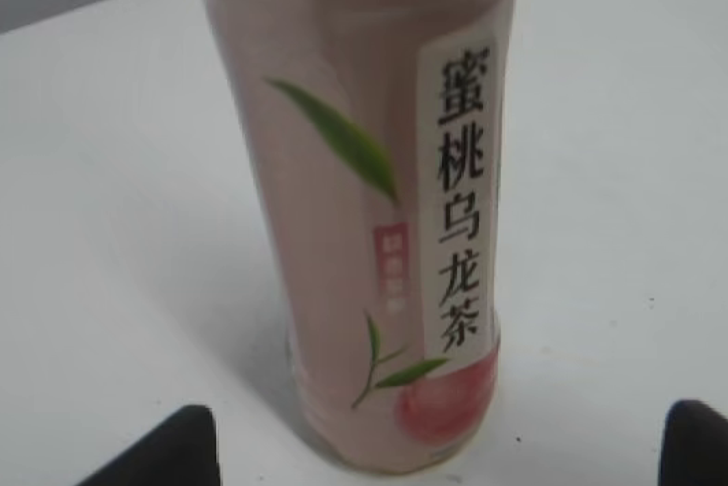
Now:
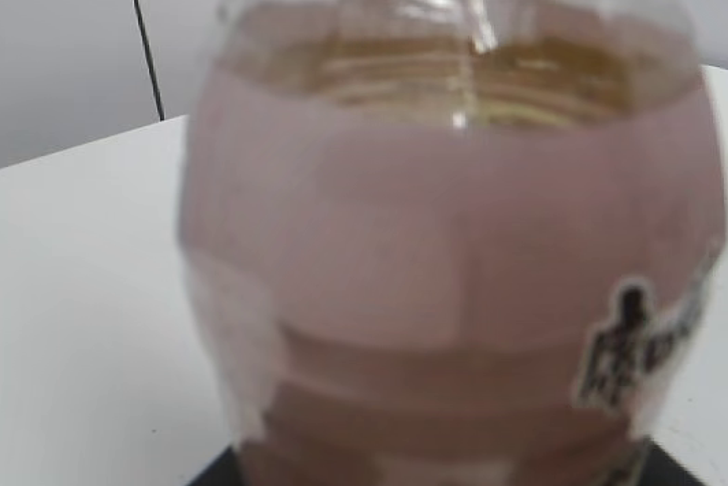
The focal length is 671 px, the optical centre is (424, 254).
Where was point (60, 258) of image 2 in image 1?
[76, 93]
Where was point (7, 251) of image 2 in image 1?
[28, 89]
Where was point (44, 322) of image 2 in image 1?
[71, 142]
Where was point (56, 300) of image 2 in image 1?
[78, 125]
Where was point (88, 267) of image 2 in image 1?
[101, 100]
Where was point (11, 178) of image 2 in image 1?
[20, 31]
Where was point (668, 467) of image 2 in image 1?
on the gripper
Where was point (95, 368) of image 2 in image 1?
[120, 173]
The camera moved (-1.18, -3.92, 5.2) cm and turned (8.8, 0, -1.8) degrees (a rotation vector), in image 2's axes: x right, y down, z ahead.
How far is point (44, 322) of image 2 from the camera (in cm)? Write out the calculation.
Match in image 1: (71, 142)
Lens distortion: small
Corrected for the turn = (71, 142) rotated by (-8.8, 0, 1.8) degrees = (78, 235)
Parallax in y = 235 - 322 = -87 px
Pixels from centre = 235 - 254 = -19 px
Depth = (focal length · move down - pixels from centre · move ahead) / parallax = (671 · (-3.92) - (-19) · 5.2) / (-87) = (-2630.32 - (-98.8)) / (-87) = -2531.52 / (-87) = 29.1 cm
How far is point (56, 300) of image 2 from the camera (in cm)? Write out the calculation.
Match in image 1: (78, 125)
Lens distortion: small
Corrected for the turn = (78, 125) rotated by (-8.8, 0, 1.8) degrees = (87, 219)
Parallax in y = 219 - 300 = -81 px
Pixels from centre = 219 - 254 = -35 px
Depth = (focal length · move down - pixels from centre · move ahead) / parallax = (671 · (-3.92) - (-35) · 5.2) / (-81) = (-2630.32 - (-182)) / (-81) = -2448.32 / (-81) = 30.2 cm
